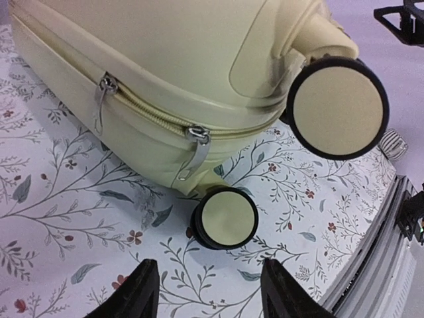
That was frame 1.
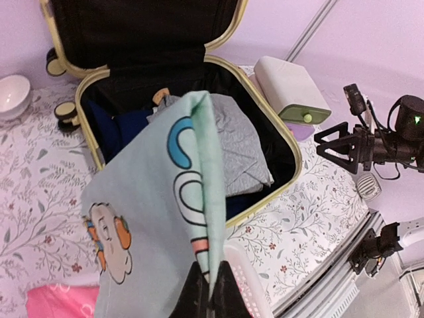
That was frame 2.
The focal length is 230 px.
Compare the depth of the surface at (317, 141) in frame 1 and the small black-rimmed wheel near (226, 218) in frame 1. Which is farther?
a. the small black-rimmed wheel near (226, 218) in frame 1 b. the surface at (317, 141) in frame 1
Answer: a.
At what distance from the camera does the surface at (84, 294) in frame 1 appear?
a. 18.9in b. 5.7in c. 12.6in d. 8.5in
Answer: b.
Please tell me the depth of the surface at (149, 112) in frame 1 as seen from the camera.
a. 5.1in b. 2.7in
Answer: a.
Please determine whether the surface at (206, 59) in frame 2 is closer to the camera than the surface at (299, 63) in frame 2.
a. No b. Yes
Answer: b.
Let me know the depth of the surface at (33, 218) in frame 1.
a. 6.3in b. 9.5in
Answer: a.
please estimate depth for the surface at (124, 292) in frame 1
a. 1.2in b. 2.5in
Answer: b.
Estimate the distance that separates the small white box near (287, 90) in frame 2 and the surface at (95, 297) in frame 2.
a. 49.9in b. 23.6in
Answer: b.
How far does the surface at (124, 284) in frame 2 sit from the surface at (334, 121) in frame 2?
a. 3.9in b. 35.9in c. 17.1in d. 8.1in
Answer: b.
